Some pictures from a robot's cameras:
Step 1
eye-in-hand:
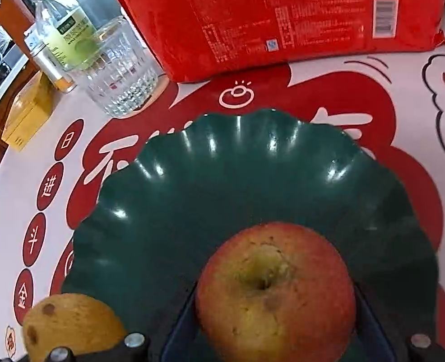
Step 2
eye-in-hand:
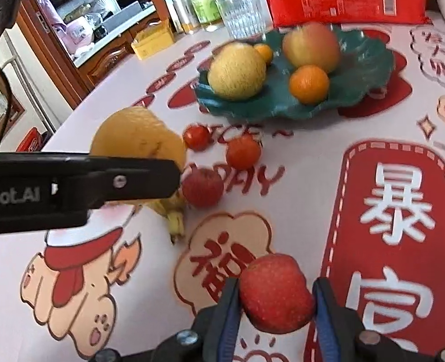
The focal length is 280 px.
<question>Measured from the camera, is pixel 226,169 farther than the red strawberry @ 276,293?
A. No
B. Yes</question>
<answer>B. Yes</answer>
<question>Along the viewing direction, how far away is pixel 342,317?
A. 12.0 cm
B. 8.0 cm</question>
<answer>B. 8.0 cm</answer>
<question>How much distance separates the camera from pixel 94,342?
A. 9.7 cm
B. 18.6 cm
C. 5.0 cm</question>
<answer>B. 18.6 cm</answer>
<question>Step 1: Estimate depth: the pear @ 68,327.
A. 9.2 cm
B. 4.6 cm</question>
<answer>A. 9.2 cm</answer>
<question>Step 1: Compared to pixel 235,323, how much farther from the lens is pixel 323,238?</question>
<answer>2.0 cm</answer>
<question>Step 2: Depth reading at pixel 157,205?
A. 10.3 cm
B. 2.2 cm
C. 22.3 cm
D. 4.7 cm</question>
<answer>C. 22.3 cm</answer>
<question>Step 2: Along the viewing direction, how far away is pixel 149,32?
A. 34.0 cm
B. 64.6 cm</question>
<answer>B. 64.6 cm</answer>
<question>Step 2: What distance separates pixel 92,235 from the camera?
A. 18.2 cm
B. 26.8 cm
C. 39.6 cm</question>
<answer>B. 26.8 cm</answer>
